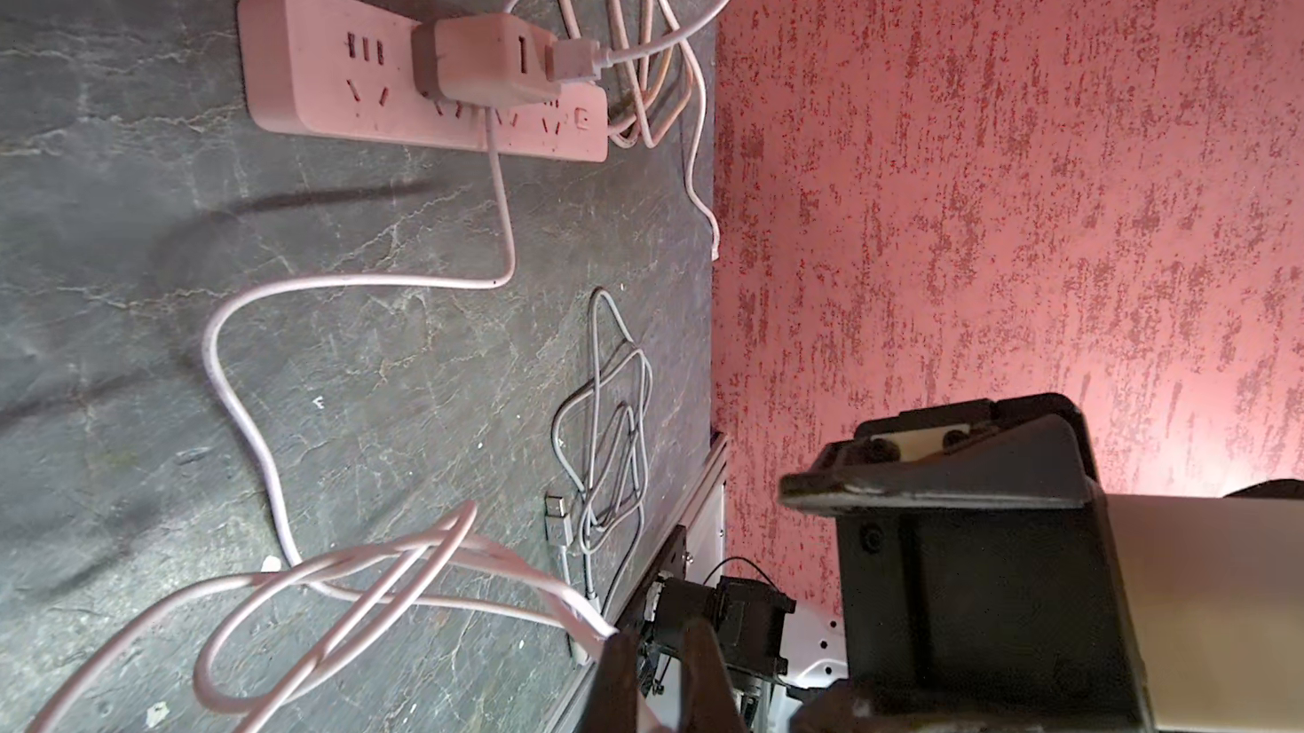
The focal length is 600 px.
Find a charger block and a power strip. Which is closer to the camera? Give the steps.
Charger block: at (485, 57), depth ≈ 22.4 cm
Power strip: at (325, 57), depth ≈ 20.2 cm
Depths: 20.2 < 22.4
Closer to the camera: power strip
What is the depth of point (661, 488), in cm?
64.6
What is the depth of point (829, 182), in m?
0.768
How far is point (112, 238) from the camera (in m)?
0.173
